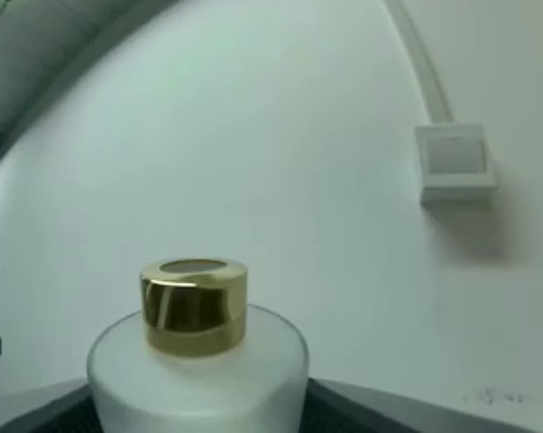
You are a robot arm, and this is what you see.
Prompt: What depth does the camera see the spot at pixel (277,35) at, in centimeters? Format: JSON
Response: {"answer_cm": 56.2}

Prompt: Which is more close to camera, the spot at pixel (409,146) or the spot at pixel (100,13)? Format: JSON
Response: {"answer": "spot at pixel (409,146)"}

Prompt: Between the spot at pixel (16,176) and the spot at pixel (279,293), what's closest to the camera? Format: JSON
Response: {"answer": "spot at pixel (279,293)"}

